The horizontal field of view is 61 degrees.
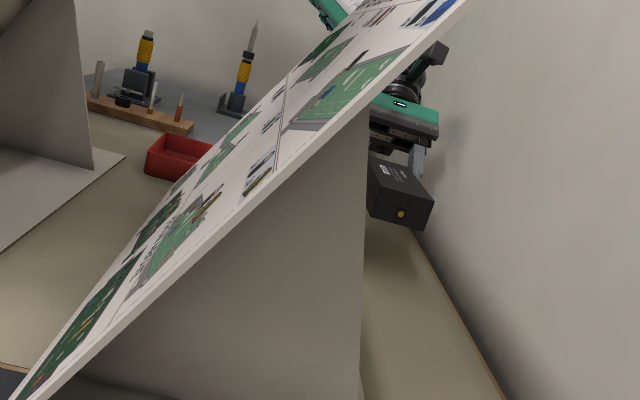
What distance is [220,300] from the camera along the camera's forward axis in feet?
0.929

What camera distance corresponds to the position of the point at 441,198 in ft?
2.318

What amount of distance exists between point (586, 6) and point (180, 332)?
0.439 meters

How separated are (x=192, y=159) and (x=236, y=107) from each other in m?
0.431

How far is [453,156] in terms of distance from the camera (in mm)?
706

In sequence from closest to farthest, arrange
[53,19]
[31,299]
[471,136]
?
1. [31,299]
2. [53,19]
3. [471,136]

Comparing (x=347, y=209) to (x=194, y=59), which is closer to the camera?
(x=347, y=209)

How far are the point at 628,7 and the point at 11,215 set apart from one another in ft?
1.695

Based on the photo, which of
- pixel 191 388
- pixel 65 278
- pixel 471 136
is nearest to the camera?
pixel 191 388

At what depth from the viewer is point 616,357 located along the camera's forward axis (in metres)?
0.330

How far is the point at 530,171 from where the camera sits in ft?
1.630

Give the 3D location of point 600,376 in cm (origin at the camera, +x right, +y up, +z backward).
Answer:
(17.6, -11.1, -33.9)

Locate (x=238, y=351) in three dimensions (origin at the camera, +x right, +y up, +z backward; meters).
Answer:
(-0.044, -0.082, -0.293)

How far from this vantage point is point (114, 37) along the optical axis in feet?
4.181

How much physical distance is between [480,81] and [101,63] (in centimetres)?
56.7

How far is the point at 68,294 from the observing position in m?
0.366

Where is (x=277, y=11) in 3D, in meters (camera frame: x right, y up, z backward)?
(-0.100, 0.444, -1.272)

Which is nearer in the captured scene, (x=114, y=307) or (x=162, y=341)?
(x=114, y=307)

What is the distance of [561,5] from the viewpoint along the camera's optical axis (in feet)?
1.728

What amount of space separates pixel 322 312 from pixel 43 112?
43.2 cm

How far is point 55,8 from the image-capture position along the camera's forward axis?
0.537m

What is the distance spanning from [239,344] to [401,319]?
0.741 feet

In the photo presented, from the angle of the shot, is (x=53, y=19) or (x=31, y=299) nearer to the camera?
(x=31, y=299)
